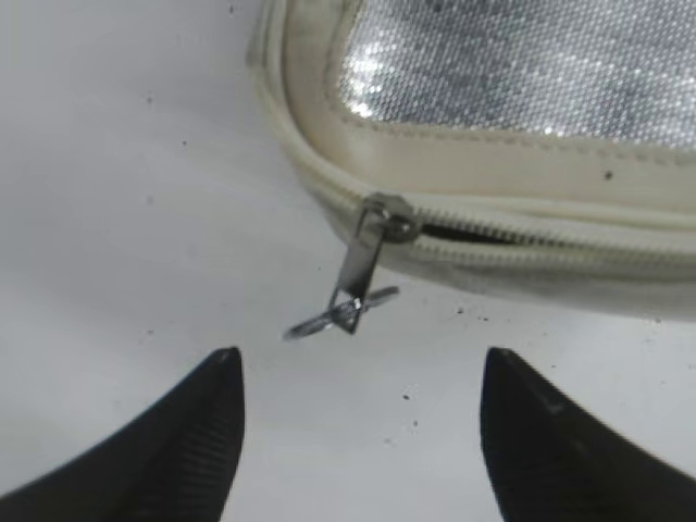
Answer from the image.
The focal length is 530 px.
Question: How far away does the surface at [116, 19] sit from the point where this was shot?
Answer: 27.2 cm

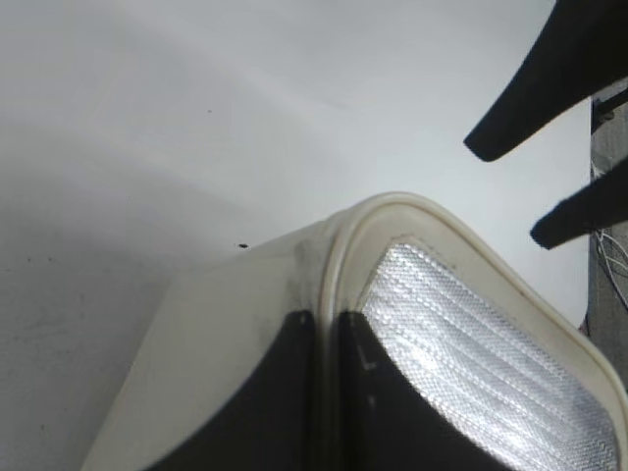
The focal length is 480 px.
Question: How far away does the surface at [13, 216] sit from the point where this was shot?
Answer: 23.6 cm

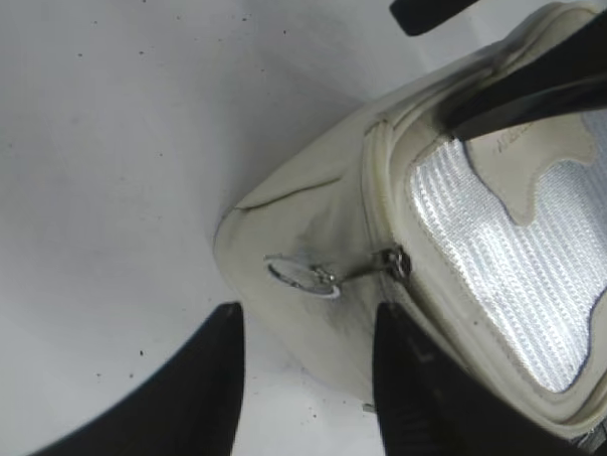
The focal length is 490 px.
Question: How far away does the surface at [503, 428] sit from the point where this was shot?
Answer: 7.1 cm

